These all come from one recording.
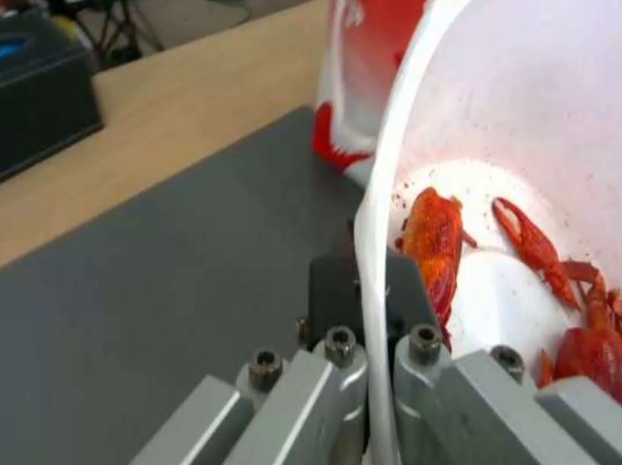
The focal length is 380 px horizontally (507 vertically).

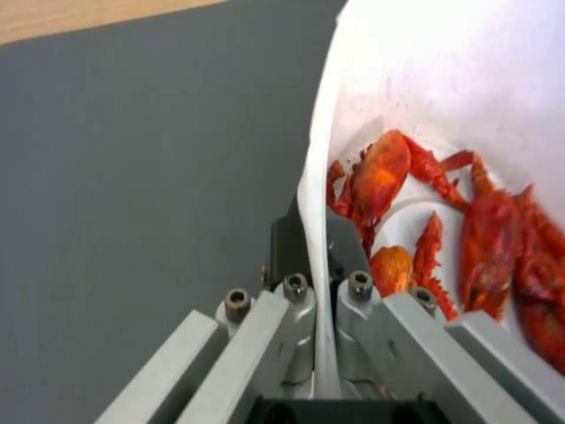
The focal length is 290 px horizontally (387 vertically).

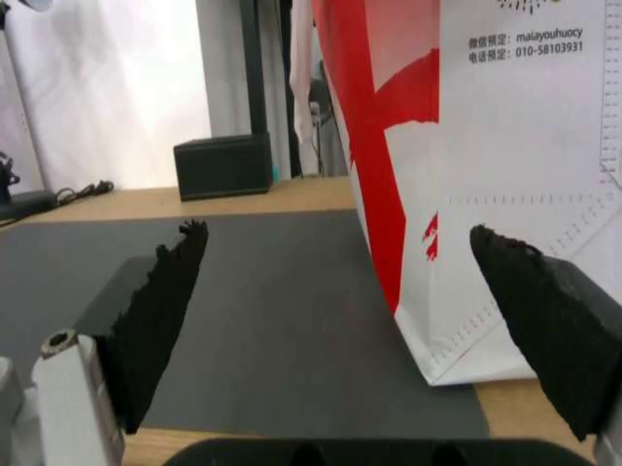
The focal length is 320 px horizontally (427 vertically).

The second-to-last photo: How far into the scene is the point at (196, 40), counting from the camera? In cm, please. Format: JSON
{"value_cm": 26.3}
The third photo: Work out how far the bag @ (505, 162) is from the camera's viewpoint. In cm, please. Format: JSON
{"value_cm": 18.0}
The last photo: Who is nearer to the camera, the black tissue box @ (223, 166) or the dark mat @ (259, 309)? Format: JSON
{"value": "dark mat"}
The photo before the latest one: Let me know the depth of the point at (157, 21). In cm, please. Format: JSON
{"value_cm": 26.9}
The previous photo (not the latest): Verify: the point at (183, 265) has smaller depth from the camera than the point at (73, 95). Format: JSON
{"value": true}
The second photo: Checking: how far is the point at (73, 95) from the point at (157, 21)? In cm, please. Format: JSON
{"value_cm": 9.0}
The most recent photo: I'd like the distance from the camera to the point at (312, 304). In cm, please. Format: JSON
{"value_cm": 32.4}
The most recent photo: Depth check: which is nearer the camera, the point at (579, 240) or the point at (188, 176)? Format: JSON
{"value": "point at (579, 240)"}
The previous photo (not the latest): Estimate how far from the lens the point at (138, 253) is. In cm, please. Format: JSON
{"value_cm": 19.4}
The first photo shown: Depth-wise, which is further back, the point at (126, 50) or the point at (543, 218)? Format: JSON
{"value": "point at (126, 50)"}
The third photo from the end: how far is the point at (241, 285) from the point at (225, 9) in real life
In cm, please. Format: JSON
{"value_cm": 265.2}
